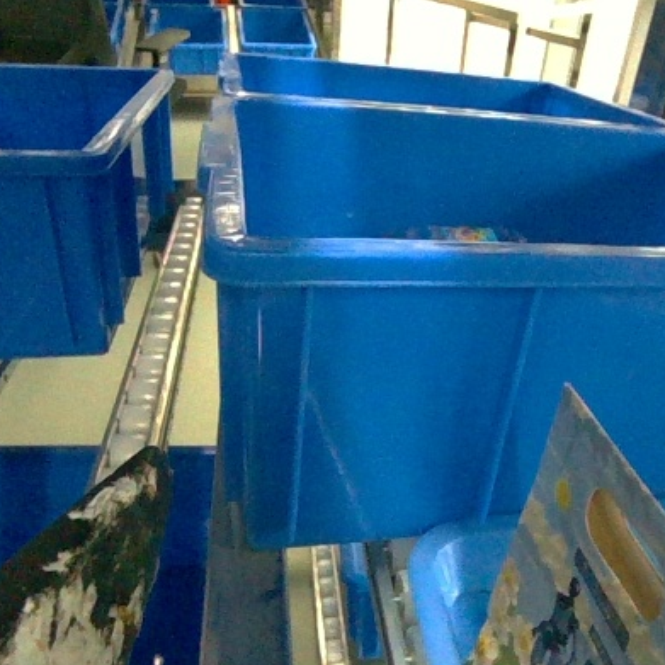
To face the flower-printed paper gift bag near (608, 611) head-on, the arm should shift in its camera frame down.
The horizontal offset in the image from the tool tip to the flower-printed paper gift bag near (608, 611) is 0.060 meters right.
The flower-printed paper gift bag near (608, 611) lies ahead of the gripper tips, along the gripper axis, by 0.067 meters.
